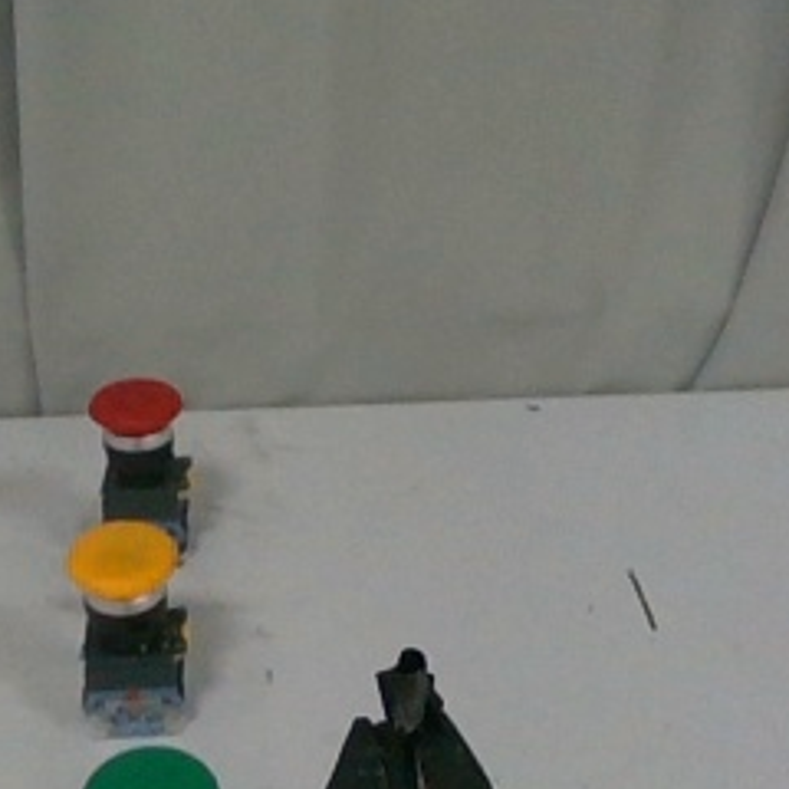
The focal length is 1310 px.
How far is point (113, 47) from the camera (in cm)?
54.4
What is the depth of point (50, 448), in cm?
65.8
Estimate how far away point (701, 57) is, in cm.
55.2
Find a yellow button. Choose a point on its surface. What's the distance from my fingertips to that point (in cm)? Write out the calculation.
Where the fingertips would meet: at (338, 744), depth ≈ 10.0 cm
Yellow button: at (119, 563), depth ≈ 45.0 cm
Forward = object depth − fingertip depth = 45.0 − 10.0 = 35.0 cm
Right of the fingertips ≈ -4.8 cm
Down from the fingertips ≈ 1.6 cm
Total distance = √(forward² + right² + down²) = √(35.0² + (-4.8)² + 1.6²) = 35.4 cm
